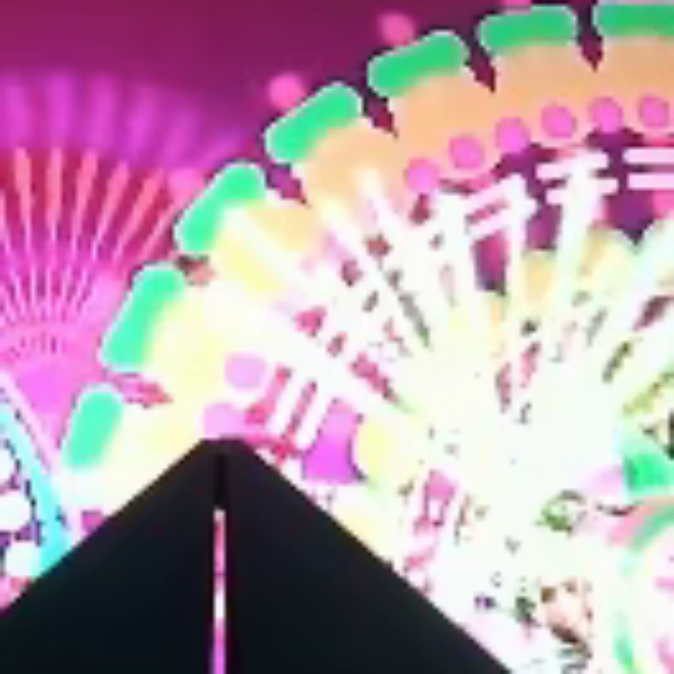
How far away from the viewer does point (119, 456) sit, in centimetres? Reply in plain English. In this image, the depth of point (119, 456) is roughly 53.0 centimetres.
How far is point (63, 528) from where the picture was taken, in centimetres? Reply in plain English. The camera is separated from point (63, 528) by 52.2 centimetres.
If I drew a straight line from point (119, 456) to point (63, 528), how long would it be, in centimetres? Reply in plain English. The 3D distance between point (119, 456) and point (63, 528) comes to 3.9 centimetres.
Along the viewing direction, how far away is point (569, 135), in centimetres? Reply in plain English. Point (569, 135) lies at roughly 59.7 centimetres from the camera.
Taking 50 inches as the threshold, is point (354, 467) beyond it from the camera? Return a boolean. False
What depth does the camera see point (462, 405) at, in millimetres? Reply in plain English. Seen from the camera, point (462, 405) lies at a depth of 562 millimetres.
